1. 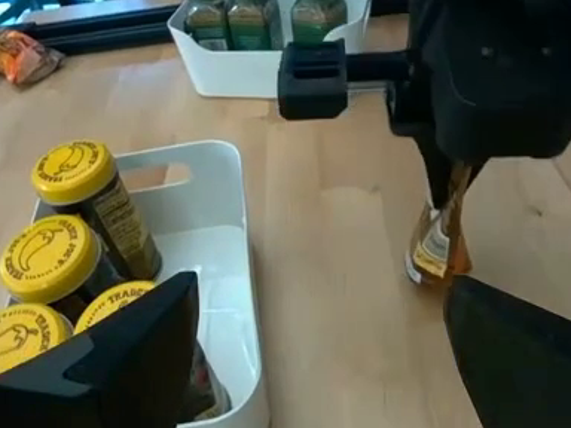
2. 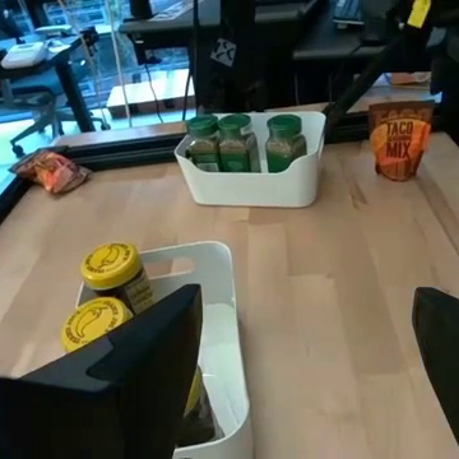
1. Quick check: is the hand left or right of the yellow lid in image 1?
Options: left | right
right
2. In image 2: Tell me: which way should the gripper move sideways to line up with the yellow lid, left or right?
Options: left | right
left
